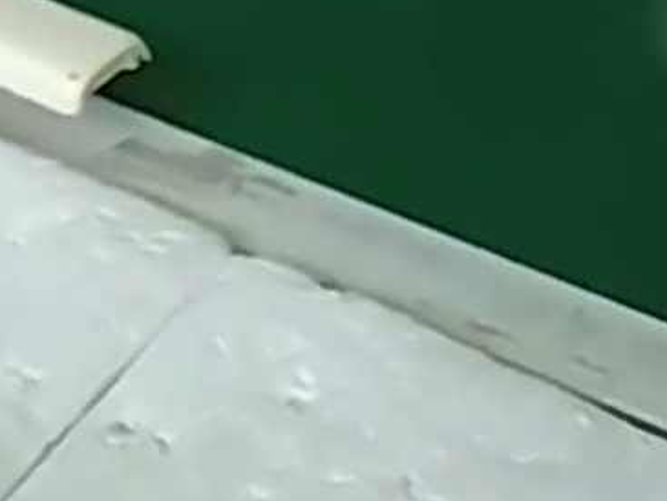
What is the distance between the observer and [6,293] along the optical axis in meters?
0.43

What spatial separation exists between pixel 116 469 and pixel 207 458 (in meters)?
0.03

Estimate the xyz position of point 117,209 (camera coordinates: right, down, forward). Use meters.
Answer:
(-0.072, -0.014, 0.453)

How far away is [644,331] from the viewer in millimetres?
425

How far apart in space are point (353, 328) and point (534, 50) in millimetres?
541

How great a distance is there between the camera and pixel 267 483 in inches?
14.77

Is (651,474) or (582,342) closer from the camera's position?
(651,474)

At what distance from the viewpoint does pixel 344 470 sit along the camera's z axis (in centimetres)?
37.7

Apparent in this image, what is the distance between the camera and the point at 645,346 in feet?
1.38

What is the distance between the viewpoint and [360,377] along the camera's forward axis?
401 millimetres

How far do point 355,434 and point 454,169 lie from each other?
573 mm

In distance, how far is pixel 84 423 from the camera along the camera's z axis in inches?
15.37

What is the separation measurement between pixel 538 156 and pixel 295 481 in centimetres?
58.5

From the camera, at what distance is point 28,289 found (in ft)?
1.40

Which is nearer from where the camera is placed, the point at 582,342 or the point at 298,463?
the point at 298,463

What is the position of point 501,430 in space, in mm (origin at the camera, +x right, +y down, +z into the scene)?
(48, 52, 386)

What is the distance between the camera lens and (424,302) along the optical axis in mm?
436

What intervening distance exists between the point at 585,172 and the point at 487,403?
544mm

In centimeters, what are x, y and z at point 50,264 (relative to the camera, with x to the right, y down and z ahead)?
(-9.0, 0.4, 43.4)
